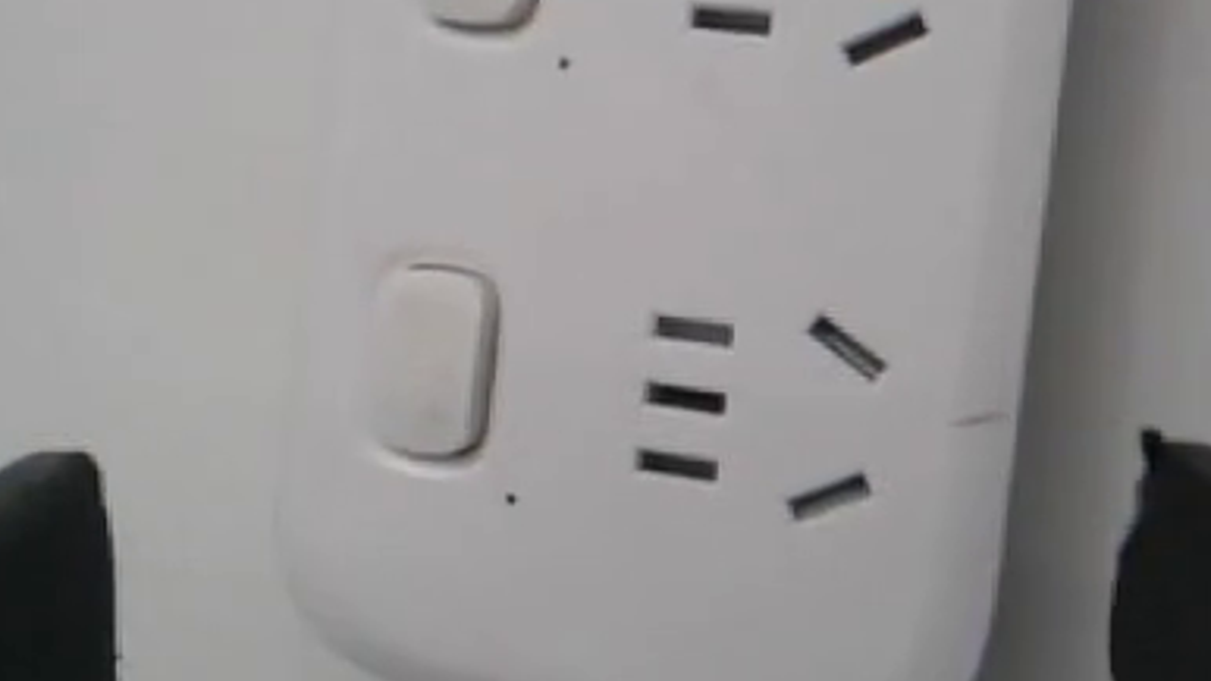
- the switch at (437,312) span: 0.7 inches
